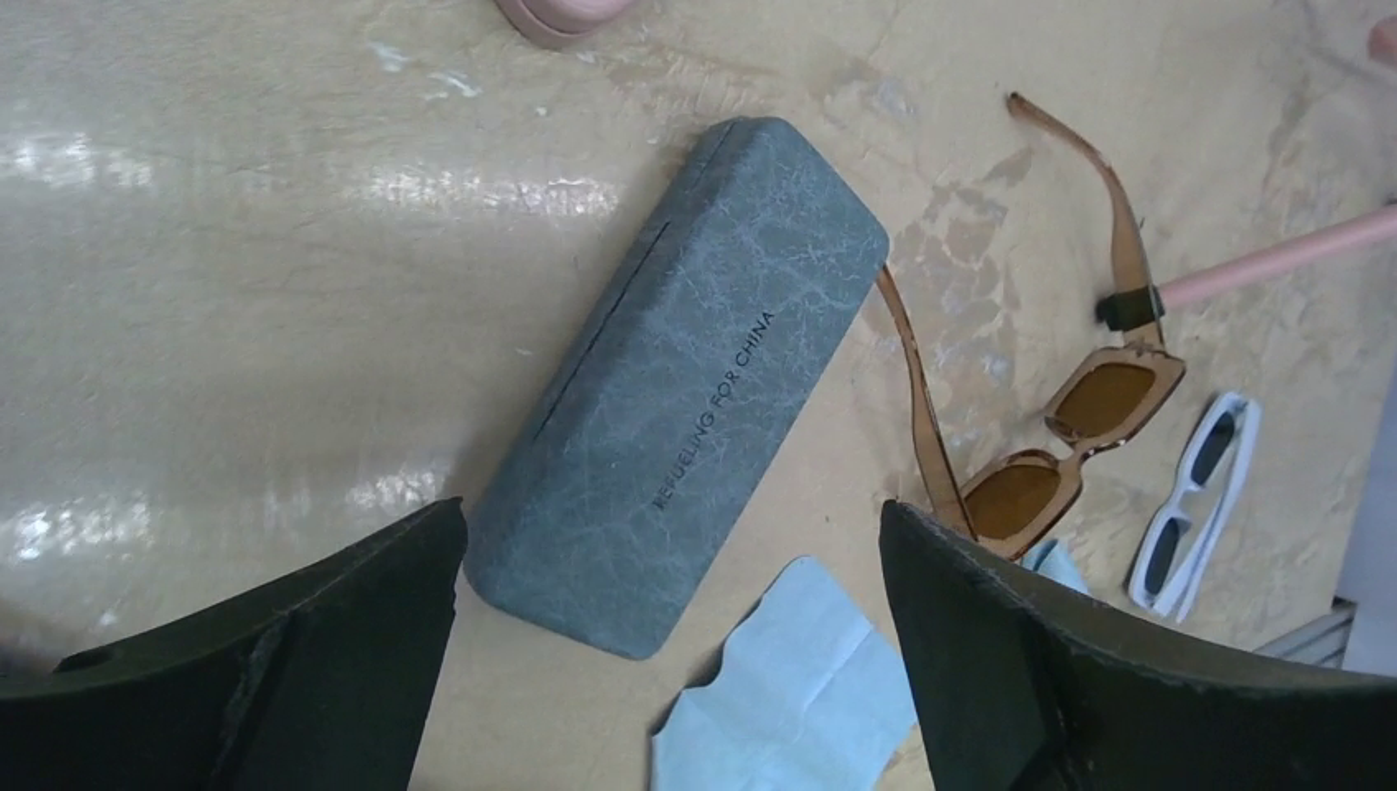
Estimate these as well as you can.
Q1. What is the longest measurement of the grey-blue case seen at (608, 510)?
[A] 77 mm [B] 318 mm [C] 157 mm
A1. C

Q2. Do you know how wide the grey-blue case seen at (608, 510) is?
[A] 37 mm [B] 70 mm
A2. B

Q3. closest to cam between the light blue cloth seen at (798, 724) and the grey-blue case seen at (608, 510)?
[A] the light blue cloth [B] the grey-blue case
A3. B

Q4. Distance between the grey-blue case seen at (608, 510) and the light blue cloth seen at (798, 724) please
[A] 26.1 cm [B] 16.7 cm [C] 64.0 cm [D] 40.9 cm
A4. B

